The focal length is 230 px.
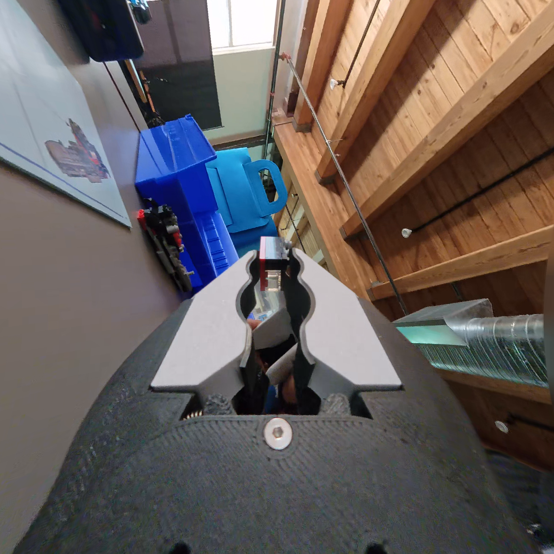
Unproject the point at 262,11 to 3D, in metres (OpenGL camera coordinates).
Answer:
(-0.203, 3.773, -3.309)

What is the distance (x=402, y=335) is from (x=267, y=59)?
5.214 meters

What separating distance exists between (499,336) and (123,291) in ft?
7.294

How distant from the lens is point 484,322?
1.769m

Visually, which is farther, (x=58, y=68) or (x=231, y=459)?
(x=58, y=68)

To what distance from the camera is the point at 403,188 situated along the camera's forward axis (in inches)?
111.85

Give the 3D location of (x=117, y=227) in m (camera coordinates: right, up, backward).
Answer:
(-0.124, 0.038, -0.180)

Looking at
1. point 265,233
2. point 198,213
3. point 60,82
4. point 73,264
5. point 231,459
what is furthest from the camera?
point 265,233

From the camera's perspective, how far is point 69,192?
0.407ft

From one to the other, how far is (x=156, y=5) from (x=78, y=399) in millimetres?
4406

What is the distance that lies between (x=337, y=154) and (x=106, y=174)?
424.4 cm

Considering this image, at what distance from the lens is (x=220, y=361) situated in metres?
0.070

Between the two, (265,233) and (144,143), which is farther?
(265,233)

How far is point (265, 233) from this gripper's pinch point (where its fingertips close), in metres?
0.576

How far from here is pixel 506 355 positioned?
5.190 ft

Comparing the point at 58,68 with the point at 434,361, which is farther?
the point at 434,361

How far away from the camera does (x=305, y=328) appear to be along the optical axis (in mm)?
81

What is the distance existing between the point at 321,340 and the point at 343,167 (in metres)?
4.671

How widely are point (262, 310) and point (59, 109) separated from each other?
174.9cm

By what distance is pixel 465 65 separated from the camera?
2.059m

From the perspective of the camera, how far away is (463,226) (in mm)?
2508

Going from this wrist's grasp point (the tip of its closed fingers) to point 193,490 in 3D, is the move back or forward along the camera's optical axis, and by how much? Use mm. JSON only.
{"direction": "back", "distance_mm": 110}

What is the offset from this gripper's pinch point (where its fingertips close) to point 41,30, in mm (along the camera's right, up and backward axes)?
(-165, 156, -10)

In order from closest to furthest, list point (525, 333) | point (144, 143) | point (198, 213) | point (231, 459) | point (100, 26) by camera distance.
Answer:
point (231, 459)
point (100, 26)
point (144, 143)
point (198, 213)
point (525, 333)

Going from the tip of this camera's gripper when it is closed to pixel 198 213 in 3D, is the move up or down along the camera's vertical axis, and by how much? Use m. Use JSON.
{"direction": "up", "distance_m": 0.147}

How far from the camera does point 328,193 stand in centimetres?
449.9

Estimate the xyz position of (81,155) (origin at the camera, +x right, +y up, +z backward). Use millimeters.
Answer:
(-131, 81, -155)
